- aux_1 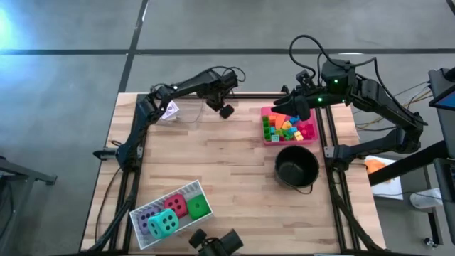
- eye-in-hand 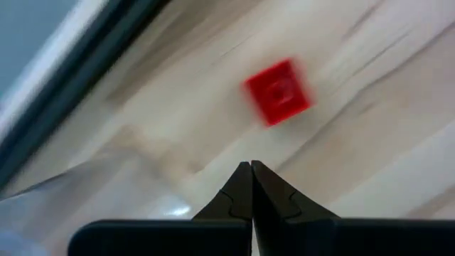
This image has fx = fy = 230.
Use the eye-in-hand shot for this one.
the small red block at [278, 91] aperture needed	3.4 cm
